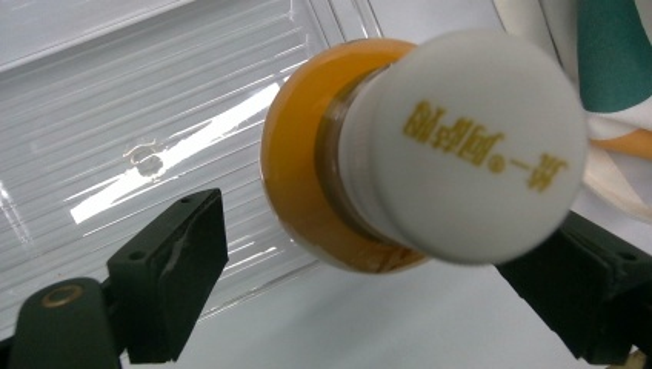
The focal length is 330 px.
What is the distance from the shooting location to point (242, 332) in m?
0.215

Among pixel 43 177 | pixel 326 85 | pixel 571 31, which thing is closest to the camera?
pixel 326 85

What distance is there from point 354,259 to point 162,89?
168mm

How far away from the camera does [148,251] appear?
0.218 ft

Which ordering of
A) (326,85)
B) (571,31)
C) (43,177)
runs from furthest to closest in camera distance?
(571,31)
(43,177)
(326,85)

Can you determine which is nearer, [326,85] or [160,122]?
[326,85]

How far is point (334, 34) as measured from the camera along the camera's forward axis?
209mm

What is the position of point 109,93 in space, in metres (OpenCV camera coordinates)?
(-0.127, -0.054, 0.194)

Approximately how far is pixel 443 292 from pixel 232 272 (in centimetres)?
14.4

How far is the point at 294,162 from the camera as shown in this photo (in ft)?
0.304

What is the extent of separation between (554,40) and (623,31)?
0.049 metres

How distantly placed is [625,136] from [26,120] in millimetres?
350

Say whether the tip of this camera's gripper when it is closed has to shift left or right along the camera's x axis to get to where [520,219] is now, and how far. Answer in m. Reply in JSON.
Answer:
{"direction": "right", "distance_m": 0.021}

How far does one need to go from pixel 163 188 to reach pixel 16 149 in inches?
3.27

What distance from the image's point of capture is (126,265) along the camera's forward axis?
6.3 cm

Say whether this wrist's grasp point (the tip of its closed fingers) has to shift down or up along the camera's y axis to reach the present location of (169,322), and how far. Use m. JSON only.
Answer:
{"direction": "down", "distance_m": 0.021}

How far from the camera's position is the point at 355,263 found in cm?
9.4

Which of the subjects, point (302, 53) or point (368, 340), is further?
point (368, 340)

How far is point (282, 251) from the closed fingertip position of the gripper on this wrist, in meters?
0.113

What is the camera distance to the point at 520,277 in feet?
0.279

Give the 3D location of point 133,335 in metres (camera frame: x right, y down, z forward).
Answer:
(-0.039, 0.030, 0.066)

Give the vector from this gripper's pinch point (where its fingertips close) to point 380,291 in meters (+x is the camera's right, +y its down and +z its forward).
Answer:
(0.027, 0.065, 0.112)

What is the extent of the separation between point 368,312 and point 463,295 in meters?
0.069

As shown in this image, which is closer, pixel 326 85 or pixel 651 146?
pixel 326 85

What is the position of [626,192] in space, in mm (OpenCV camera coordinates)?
(205, 6, 226)

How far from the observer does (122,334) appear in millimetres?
66

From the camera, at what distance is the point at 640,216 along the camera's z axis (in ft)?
0.748
